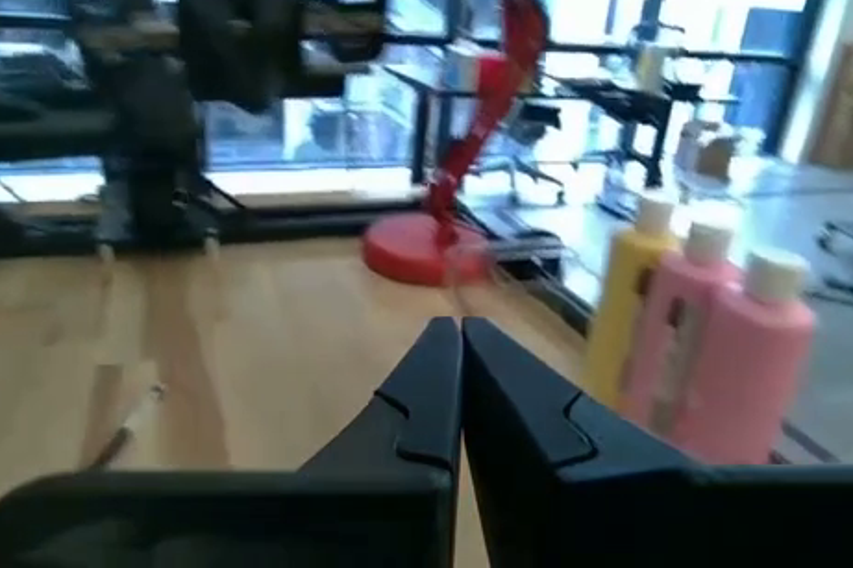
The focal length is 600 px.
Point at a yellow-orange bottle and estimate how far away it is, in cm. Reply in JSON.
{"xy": [642, 243], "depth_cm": 39.4}
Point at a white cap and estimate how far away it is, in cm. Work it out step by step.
Position in the image: (778, 269)
Opposite edges: (771, 302), (779, 251)
Apparent span = sqrt((779 - 771)^2 + (302 - 251)^2) = 52 px
Real span ≈ 2.8 cm
Distance from the camera = focal length * real span / apparent span = 600 * 2.8 / 52 = 32.3 cm
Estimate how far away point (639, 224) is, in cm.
40.2
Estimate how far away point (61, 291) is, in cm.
55.8
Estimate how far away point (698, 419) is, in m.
0.339
